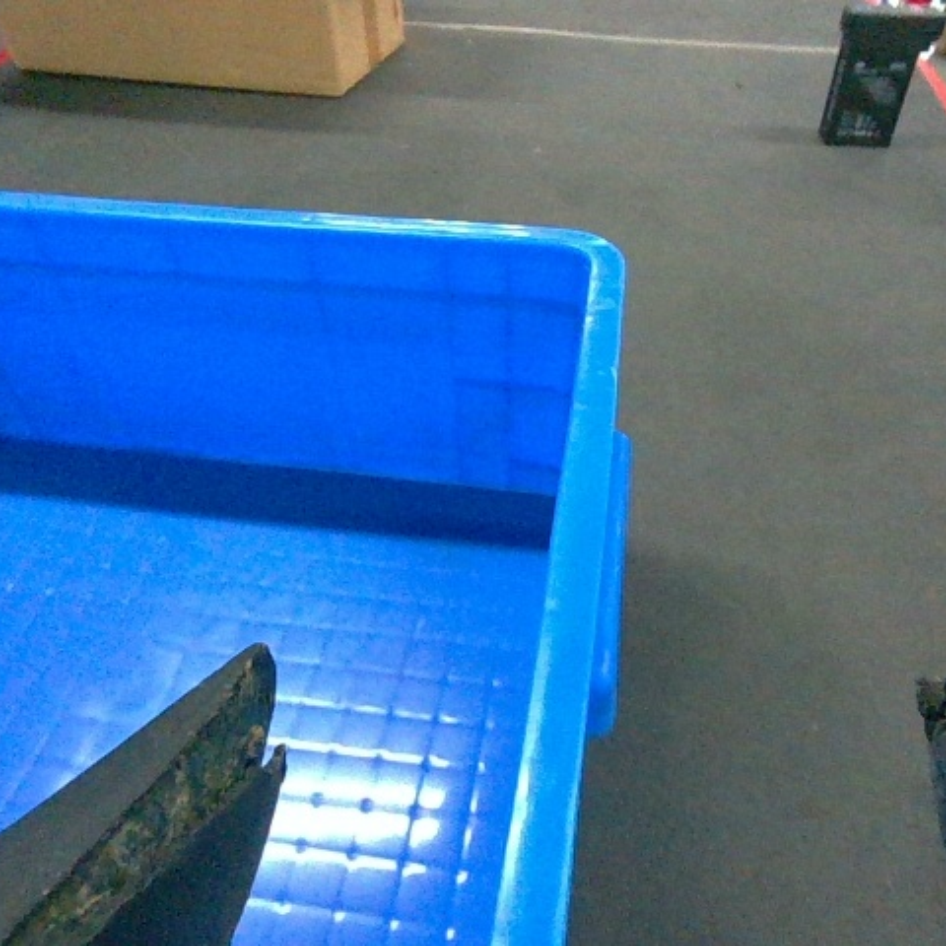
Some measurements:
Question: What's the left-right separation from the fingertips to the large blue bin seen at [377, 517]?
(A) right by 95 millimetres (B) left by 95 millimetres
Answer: (B) left by 95 millimetres

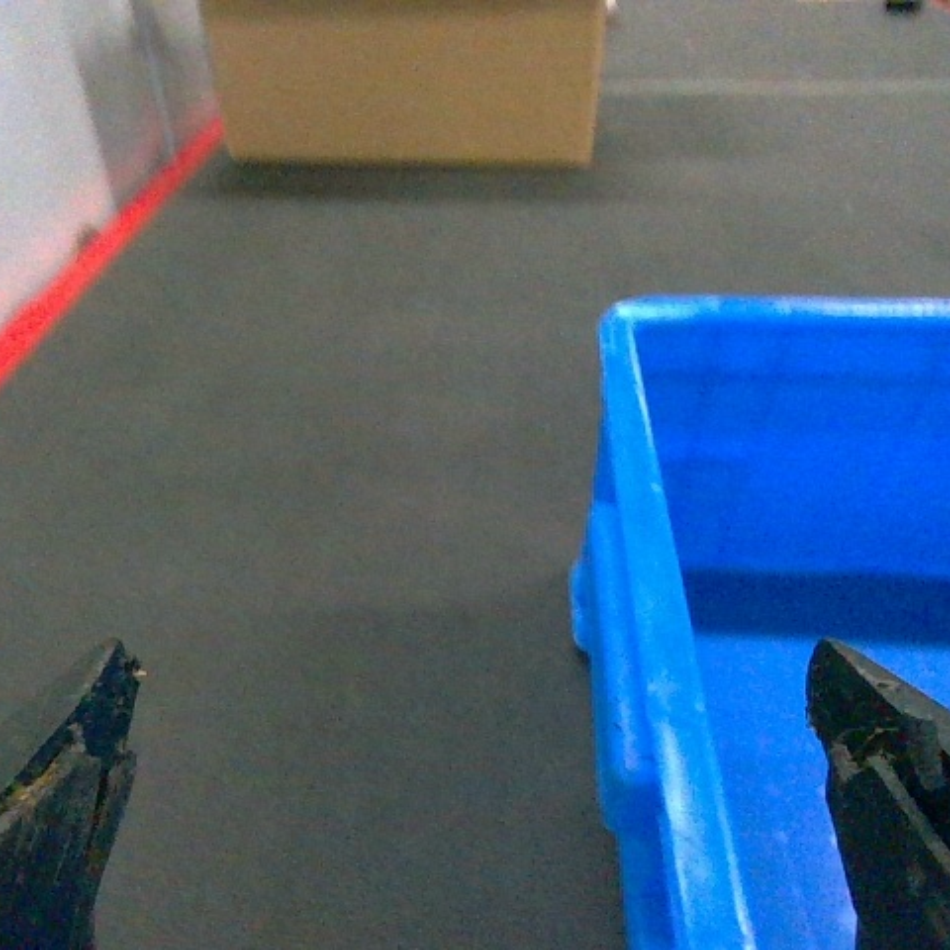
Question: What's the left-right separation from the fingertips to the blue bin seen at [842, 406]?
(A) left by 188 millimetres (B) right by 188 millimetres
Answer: (B) right by 188 millimetres

